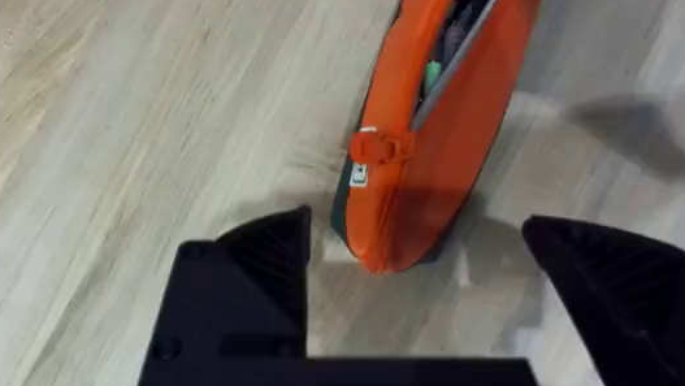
Question: Depth reading at the surface at [336, 191]? Answer in inches. Digits only.
Answer: 13.2

Question: From the surface at [511, 182], how far is the surface at [336, 191]? Answer in inches. Digits only.
Answer: 4.7

Question: Estimate depth: the surface at [82, 300]. Answer in inches. Digits only.
Answer: 13.1

Question: how far is the surface at [82, 300] from the surface at [551, 180] in real life
Answer in inches. Digits only.
Answer: 13.5

Question: Let me know the depth of the surface at [104, 187]. Answer in inches. Digits only.
Answer: 13.4

Question: Find the depth of the surface at [86, 68]. Answer in inches. Digits only.
Answer: 13.8

Question: From the camera's point of view, is the surface at [511, 182] more than 30in away?
Answer: Nope.

Question: How much distance separates the camera from the surface at [235, 51]? Answer in inches. Digits only.
Answer: 13.7

